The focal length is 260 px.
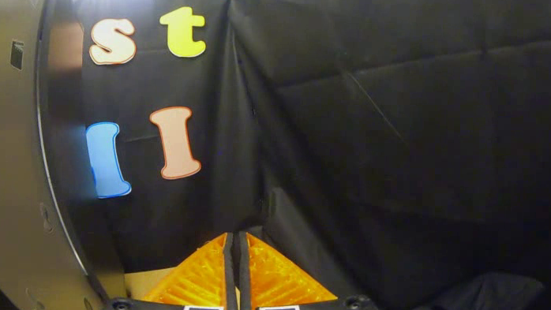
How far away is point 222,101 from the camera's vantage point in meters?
0.967

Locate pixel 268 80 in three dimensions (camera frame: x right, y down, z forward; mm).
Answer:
(-20, -281, 816)

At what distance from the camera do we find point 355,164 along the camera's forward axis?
59.7cm

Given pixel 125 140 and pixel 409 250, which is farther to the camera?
pixel 125 140

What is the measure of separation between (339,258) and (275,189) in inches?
15.11

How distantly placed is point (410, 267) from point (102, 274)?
0.684 meters

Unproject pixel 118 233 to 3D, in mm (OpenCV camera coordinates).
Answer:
(-541, 340, 735)

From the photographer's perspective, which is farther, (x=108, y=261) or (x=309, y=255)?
(x=309, y=255)

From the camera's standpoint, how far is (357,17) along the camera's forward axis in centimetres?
46.8

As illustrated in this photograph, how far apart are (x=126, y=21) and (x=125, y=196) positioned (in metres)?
0.729

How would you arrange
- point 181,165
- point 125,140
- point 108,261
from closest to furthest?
point 108,261 → point 125,140 → point 181,165

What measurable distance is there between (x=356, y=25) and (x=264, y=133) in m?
0.559

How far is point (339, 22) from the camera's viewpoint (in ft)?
1.687

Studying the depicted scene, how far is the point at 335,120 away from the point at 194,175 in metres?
0.592

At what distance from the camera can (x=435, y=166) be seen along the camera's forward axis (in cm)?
42.1

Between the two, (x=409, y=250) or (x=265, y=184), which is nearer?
(x=409, y=250)

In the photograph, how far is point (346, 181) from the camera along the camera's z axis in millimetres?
637

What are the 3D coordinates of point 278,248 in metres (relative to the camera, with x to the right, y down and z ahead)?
(0.023, 0.429, 0.966)

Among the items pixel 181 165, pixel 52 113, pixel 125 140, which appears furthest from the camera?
pixel 181 165

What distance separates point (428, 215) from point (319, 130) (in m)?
0.381

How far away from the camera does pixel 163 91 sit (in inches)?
32.56

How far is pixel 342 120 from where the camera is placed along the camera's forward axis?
59.5 cm

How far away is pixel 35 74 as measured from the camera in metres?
0.218
